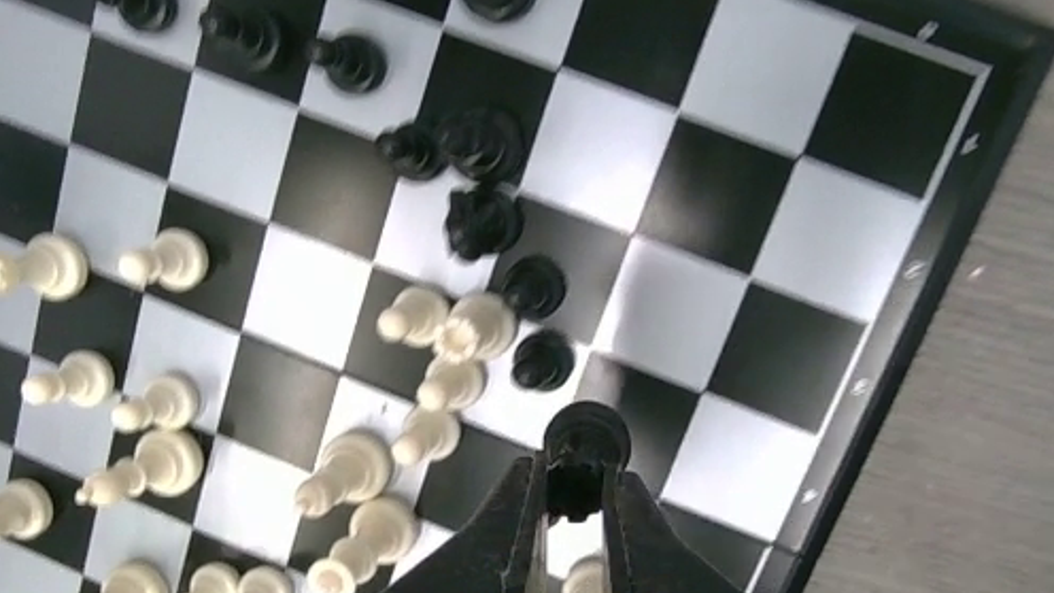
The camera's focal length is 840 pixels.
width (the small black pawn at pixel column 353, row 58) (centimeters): 1.3
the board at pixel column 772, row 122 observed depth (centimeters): 20.0
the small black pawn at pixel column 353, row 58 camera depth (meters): 0.200
